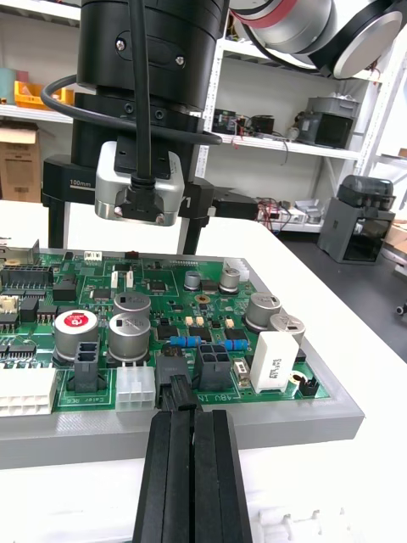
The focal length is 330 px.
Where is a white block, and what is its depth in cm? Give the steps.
Position in the image: (272, 362)
Opposite edges: (266, 390), (281, 332)
Apparent size = sqrt((281 - 266)**2 + (390 - 332)**2) = 60 px
Physical size ~ 2.6 cm
Distance from the camera = focal length * physical size / apparent size = 330 * 2.6 / 60 = 14.3 cm
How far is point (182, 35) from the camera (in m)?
0.187
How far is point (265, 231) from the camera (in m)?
0.874
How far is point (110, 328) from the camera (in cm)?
14.4
